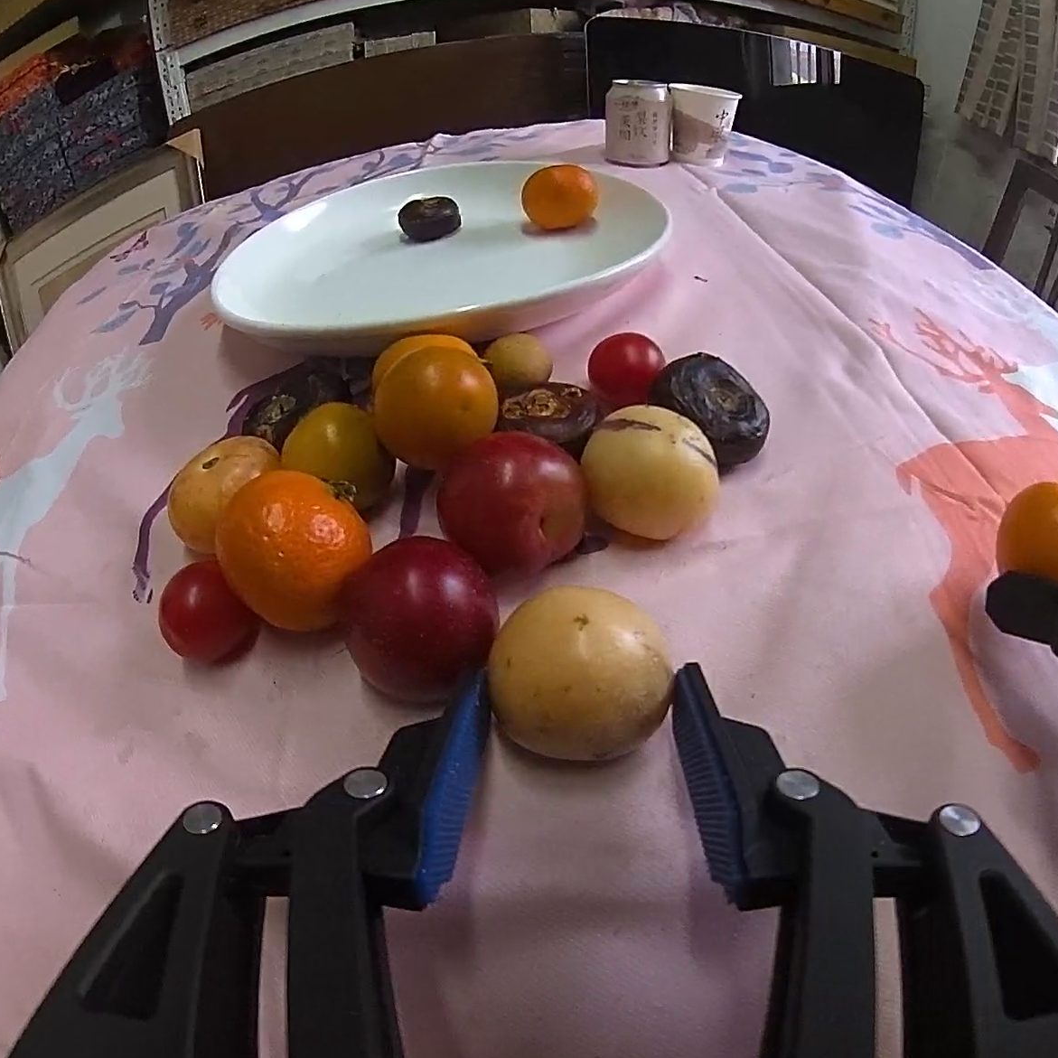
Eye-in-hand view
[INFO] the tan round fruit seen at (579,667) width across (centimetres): 3.9
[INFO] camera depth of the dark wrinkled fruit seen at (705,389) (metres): 0.177
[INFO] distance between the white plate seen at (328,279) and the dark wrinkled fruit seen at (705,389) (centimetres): 23.5
